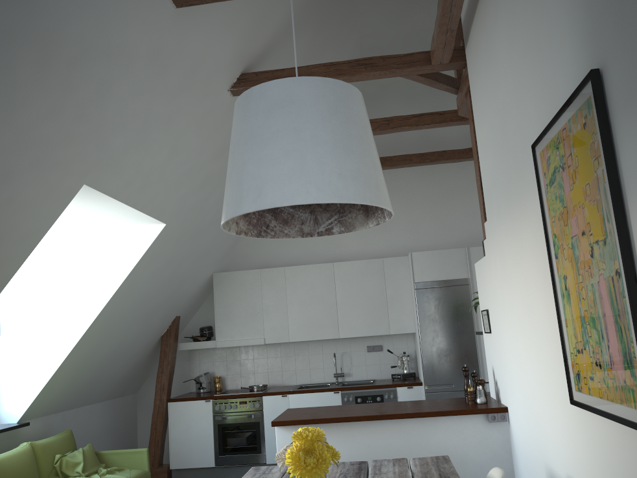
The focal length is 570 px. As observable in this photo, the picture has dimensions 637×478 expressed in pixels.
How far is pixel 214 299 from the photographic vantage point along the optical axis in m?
7.05

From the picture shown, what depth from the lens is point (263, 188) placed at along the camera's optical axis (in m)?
2.04

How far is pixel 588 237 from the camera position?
6.89 feet

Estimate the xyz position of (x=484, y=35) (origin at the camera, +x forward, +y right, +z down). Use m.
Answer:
(3.64, 1.05, -1.29)

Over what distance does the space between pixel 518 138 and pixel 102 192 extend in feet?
8.95

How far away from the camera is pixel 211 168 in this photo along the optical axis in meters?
5.24

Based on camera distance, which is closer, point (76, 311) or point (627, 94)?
point (627, 94)

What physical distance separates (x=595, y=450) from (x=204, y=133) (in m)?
3.60

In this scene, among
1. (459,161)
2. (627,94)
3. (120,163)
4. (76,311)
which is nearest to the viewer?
(627,94)

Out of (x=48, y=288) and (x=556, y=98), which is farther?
(x=48, y=288)

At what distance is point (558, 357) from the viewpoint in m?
2.71

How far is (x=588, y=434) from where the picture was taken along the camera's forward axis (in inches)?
94.1

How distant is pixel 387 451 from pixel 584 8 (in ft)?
10.3

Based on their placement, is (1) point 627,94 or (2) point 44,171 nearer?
(1) point 627,94

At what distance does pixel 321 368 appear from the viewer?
7223 mm

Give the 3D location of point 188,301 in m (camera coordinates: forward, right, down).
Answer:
(6.96, -1.58, 0.75)

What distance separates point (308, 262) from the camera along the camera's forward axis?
746cm

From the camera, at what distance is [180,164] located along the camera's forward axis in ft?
15.4

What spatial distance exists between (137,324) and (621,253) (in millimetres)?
5152

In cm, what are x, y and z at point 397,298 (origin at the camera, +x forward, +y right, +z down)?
(680, 93, 70)

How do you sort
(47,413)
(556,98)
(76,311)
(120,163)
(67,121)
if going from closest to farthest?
(556,98), (67,121), (120,163), (76,311), (47,413)

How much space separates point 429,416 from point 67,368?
129 inches

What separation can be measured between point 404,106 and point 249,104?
576 cm
